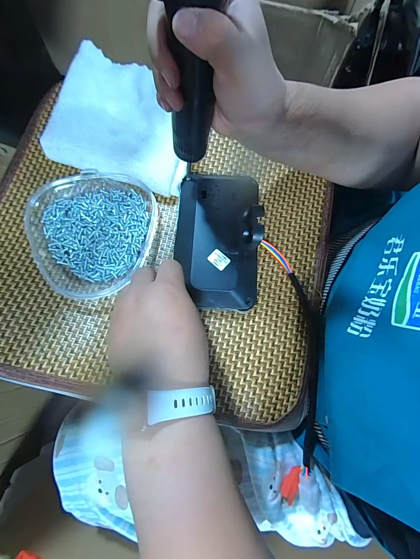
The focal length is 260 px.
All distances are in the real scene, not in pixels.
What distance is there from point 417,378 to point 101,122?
1.249 ft

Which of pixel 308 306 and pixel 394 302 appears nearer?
pixel 394 302

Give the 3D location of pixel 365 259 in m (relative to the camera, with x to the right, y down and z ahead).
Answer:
(0.146, -0.019, 0.243)

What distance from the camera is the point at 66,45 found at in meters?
0.516

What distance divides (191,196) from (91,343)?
0.189 meters

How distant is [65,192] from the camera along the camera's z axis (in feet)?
1.001

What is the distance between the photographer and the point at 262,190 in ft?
1.039

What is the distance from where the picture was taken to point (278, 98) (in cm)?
19.9

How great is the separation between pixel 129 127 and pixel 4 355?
27.8cm

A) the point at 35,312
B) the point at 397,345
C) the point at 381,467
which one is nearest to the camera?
the point at 381,467

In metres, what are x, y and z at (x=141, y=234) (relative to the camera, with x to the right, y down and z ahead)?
(-0.078, -0.051, 0.297)

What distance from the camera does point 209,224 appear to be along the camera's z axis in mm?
276

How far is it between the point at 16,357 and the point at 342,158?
36.8 cm

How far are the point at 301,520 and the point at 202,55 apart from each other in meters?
0.419

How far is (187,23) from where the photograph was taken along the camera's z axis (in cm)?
13.8

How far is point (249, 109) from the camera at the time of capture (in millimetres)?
190

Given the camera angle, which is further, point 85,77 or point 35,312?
point 85,77

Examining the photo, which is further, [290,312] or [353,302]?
[290,312]

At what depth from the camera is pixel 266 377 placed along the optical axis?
0.844 ft

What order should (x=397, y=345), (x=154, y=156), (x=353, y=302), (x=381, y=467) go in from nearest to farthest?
(x=381, y=467) < (x=397, y=345) < (x=353, y=302) < (x=154, y=156)

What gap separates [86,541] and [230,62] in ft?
1.745

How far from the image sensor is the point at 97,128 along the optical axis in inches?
11.76

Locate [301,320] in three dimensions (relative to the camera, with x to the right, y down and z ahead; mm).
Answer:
(98, 44, 278)
